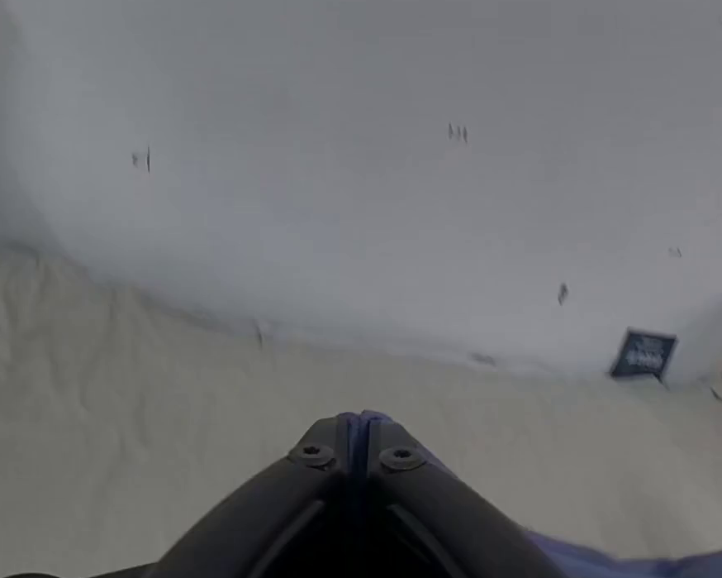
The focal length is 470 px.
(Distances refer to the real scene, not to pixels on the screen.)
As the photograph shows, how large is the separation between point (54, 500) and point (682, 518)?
0.924m

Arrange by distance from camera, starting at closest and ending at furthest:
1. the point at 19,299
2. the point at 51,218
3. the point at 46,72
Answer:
the point at 19,299 → the point at 46,72 → the point at 51,218

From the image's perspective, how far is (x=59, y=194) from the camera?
3.156 feet

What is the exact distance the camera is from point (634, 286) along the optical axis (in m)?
1.022

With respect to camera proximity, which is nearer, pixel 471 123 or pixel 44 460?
pixel 44 460

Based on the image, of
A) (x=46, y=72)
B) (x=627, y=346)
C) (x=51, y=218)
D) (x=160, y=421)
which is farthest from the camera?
(x=627, y=346)

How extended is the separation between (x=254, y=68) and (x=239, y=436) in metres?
0.678

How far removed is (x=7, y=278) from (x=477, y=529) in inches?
41.04

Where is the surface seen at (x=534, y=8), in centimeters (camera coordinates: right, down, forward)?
(35.1, -54.7, 77.9)

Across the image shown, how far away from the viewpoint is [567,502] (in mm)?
662

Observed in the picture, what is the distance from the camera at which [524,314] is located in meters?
1.050

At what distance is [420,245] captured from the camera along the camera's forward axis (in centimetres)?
98.7

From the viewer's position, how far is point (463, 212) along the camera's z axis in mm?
957

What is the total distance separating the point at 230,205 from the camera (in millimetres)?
961

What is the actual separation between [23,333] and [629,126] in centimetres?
126.4

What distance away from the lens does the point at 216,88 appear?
86.3 cm

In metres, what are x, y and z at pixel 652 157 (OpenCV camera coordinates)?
(0.655, -0.274, 0.895)

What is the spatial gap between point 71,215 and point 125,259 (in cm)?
17.5

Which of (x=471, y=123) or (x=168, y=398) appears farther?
(x=471, y=123)

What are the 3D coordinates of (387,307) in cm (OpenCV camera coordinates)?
(5.9, 4.1, 104.6)

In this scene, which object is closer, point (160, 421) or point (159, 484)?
point (159, 484)

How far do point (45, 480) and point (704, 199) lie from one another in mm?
1373

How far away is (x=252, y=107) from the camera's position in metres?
0.878
